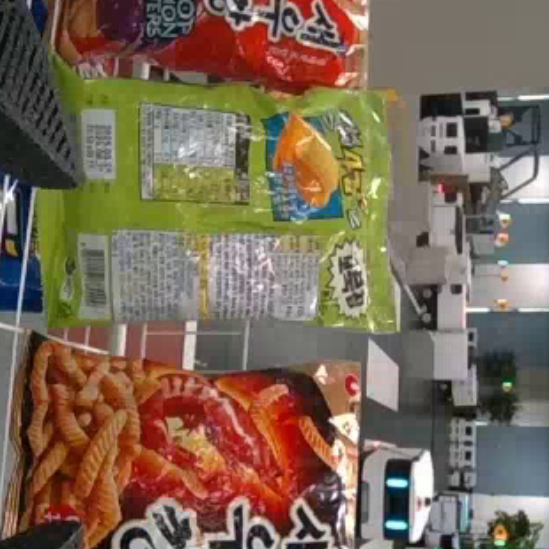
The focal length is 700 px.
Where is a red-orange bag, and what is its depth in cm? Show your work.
Pixel: (241, 6)
Edges: (66, 10), (367, 10)
Span in pixels = 367 - 66 = 301 px
Actual span: about 19.1 cm
Distance = focal length * actual span / span in pixels = 700 * 19.1 / 301 = 44.4 cm
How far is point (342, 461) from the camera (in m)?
0.439
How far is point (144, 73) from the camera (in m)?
0.468
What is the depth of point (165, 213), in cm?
41.4
